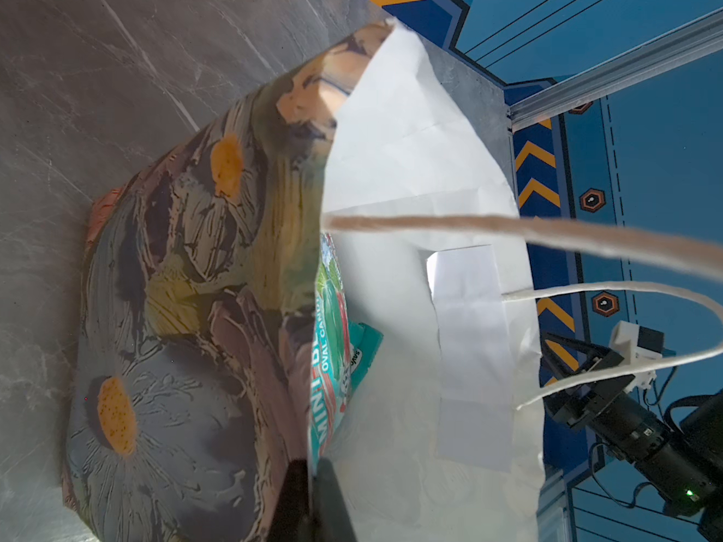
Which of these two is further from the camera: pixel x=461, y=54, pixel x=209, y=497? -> pixel x=461, y=54
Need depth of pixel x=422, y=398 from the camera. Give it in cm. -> 25.3 centimeters
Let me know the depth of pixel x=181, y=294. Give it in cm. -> 12.9 centimeters
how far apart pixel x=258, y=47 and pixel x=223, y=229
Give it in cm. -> 37.5 centimeters
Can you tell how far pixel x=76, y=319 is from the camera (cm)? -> 25.6 centimeters
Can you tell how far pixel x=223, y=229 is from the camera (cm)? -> 11.1 centimeters
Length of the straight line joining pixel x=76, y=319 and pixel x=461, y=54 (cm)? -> 72.3 centimeters
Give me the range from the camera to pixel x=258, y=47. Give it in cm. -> 40.2 centimeters
